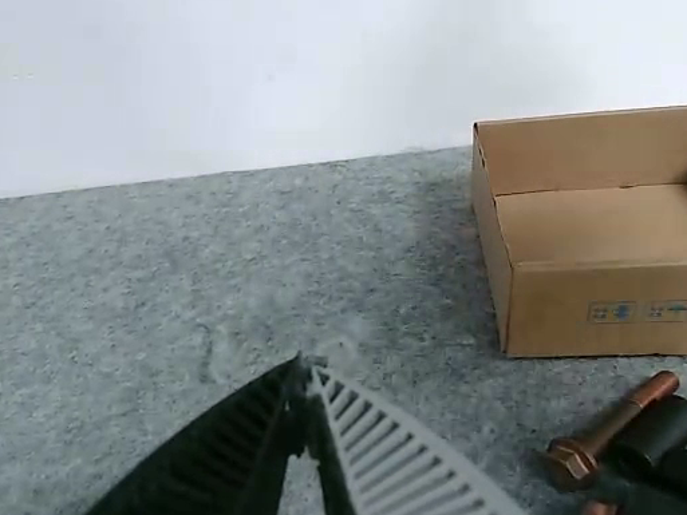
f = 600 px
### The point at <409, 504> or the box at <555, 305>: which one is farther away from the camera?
the box at <555, 305>

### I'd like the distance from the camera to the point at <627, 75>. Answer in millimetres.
433 mm

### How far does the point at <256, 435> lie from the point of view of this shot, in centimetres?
10.6 cm

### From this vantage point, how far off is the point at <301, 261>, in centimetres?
36.0 cm

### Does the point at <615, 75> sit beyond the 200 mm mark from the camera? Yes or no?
yes

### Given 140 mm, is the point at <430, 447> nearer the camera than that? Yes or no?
yes

